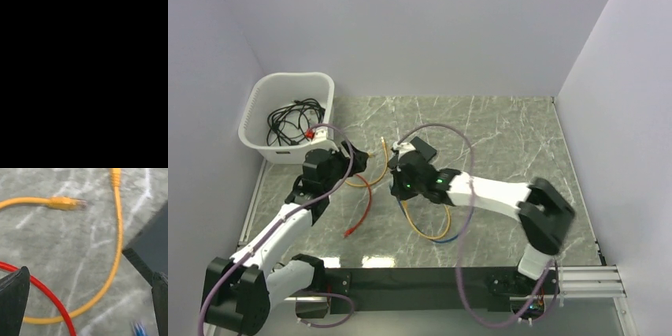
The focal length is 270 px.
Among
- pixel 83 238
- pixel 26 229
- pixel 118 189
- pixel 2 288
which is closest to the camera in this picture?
pixel 2 288

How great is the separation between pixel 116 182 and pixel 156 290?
0.663ft

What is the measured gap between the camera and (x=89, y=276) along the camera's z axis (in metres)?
0.29

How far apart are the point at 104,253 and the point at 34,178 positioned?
0.374ft

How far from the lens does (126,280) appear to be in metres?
0.31

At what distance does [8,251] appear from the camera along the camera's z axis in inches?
10.58

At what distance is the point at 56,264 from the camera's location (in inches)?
11.15

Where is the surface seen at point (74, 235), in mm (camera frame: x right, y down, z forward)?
(-10, -19, 297)

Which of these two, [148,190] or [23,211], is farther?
[148,190]

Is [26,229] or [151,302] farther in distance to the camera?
[151,302]

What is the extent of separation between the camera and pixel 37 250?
0.28 m

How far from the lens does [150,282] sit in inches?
12.46

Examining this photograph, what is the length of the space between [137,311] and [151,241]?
8.2 centimetres

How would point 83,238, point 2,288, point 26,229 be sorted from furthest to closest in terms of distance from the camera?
point 83,238 → point 26,229 → point 2,288

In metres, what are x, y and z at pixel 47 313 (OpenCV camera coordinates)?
(-0.036, 0.061, 0.270)

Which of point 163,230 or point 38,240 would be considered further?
point 163,230

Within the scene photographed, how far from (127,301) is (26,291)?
0.18 m

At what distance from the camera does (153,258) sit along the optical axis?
0.30m

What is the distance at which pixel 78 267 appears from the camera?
291 millimetres

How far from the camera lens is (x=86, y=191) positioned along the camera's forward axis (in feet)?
1.02

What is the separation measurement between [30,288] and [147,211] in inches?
6.91

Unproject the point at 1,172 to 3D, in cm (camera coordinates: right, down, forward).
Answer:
(-8.7, -8.4, 28.1)

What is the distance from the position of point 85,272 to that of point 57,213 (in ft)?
0.23
